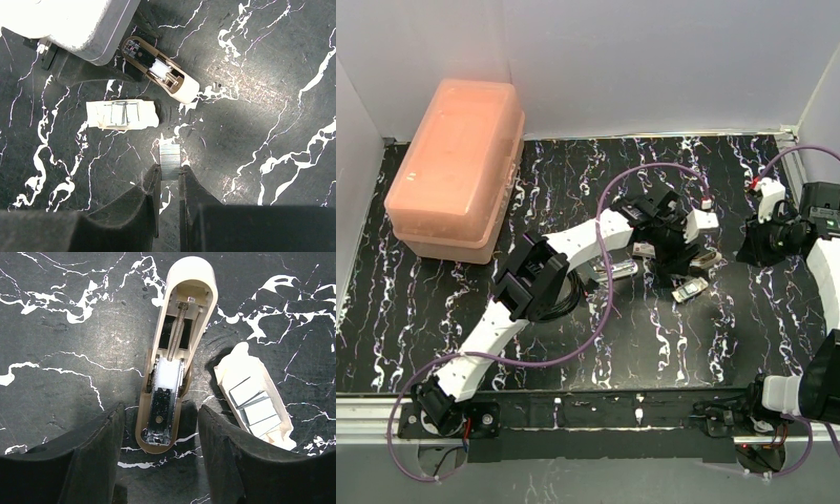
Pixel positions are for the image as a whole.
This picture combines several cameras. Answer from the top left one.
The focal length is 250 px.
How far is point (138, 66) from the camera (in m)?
0.260
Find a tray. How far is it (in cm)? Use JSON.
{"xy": [121, 114], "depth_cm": 26.7}
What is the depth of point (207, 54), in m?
0.255
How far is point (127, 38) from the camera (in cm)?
26.6
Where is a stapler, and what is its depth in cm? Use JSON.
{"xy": [160, 69], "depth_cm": 24.5}
